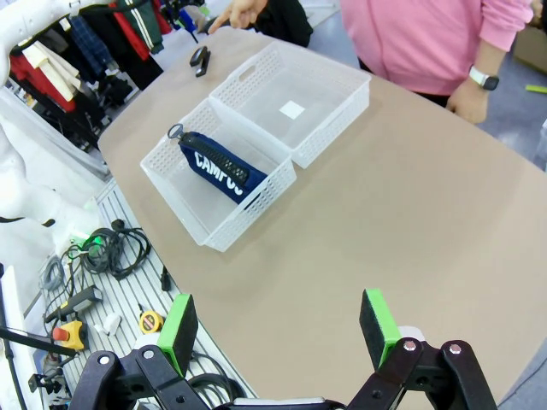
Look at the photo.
In camera coordinates, the spot at (x=64, y=184) has a depth of 1.71 metres.
The distance of the spot at (x=12, y=254) from the spot at (x=202, y=221) is about 1.91 metres.
The spot at (x=25, y=84) is at a depth of 1.40 metres.
When the spot at (x=449, y=330) and the spot at (x=12, y=254) are compared by distance to the camera, the closer is the spot at (x=449, y=330).
The distance between the camera and the spot at (x=491, y=38) comes out to 0.41 metres.
The spot at (x=202, y=221) sits 0.60 metres from the camera.
Between the spot at (x=64, y=184) and the spot at (x=491, y=38), the distance is 2.20 metres.
